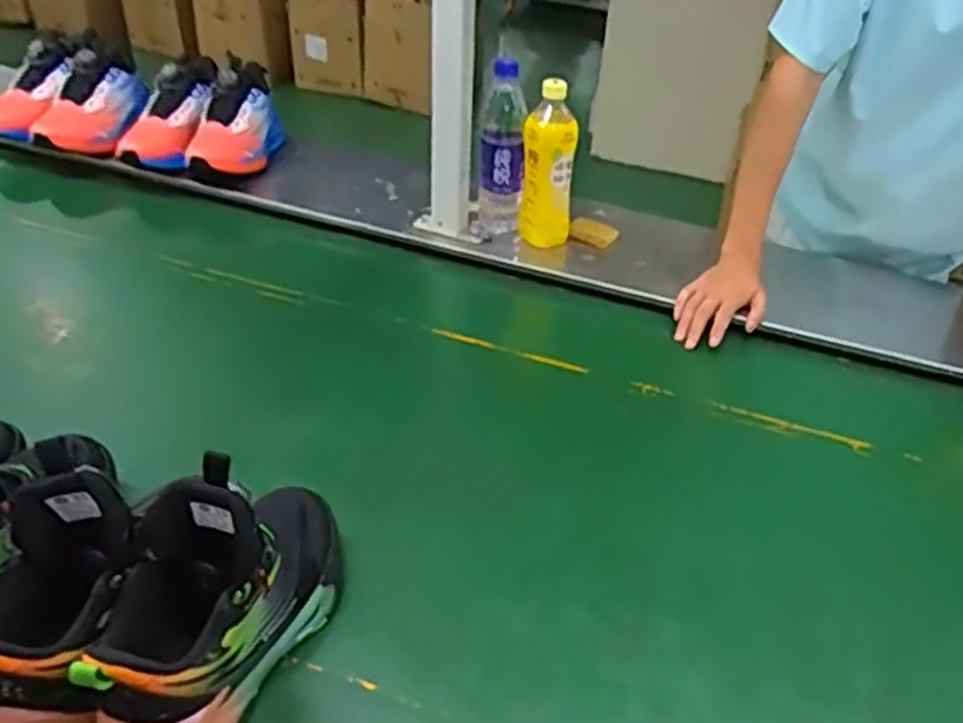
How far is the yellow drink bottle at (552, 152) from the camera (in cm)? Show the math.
Edge pixels: (553, 76), (546, 248)
Real span ≈ 23.4 cm
Apparent span = sqrt((553 - 546)^2 + (248 - 76)^2) = 172 px
Focal length ≈ 790 px
Depth = focal length * real span / apparent span = 790 * 23.4 / 172 = 107.5 cm
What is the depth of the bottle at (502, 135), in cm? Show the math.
Edge pixels: (508, 56), (494, 236)
Real span ≈ 24.7 cm
Apparent span = sqrt((508 - 494)^2 + (236 - 56)^2) = 181 px
Depth = focal length * real span / apparent span = 790 * 24.7 / 181 = 107.8 cm
